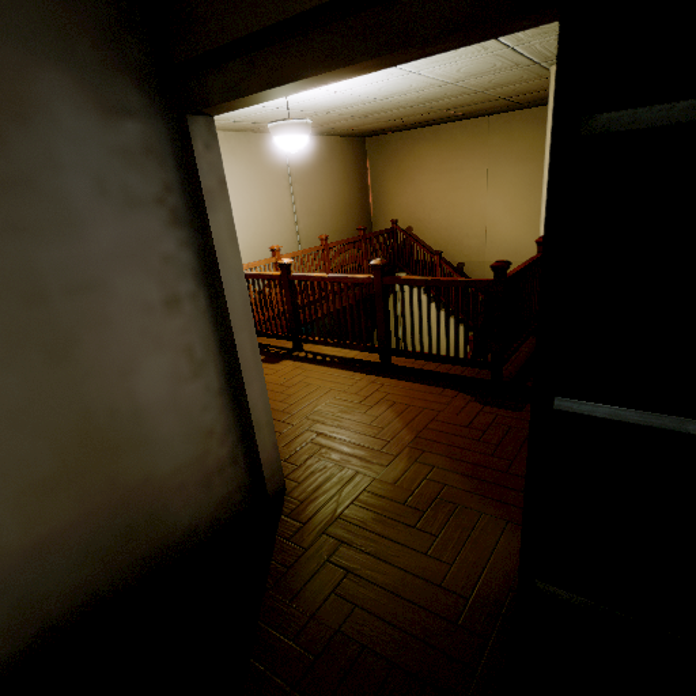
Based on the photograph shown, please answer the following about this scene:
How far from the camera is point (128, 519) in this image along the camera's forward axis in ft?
6.55

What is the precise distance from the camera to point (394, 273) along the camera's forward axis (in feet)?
31.0

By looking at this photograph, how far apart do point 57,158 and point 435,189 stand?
925 cm

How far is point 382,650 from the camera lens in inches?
67.1

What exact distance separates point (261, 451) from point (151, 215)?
138 cm

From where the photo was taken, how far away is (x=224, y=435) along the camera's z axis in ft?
7.92

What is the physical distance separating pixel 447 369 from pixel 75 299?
11.1 ft

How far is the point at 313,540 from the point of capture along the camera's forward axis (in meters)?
2.33

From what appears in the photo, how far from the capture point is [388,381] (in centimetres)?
423

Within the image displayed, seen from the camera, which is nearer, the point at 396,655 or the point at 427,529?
the point at 396,655

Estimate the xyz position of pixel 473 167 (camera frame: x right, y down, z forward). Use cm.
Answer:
(264, -372, 933)

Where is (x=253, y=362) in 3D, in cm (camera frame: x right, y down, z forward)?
(-52, 9, 243)

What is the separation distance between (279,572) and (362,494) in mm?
718

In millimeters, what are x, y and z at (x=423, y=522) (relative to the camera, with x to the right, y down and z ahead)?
(427, 987, 2371)

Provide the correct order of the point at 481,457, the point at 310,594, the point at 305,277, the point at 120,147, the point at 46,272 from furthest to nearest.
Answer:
the point at 305,277 > the point at 481,457 > the point at 310,594 > the point at 120,147 > the point at 46,272

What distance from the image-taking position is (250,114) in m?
6.22

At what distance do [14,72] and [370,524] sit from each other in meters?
2.44

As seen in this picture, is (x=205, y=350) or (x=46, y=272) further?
(x=205, y=350)

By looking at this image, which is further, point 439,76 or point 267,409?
point 439,76

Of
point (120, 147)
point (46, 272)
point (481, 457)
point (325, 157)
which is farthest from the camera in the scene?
point (325, 157)

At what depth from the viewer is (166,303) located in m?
2.06

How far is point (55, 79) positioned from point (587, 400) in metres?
2.02

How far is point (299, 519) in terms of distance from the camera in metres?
2.50
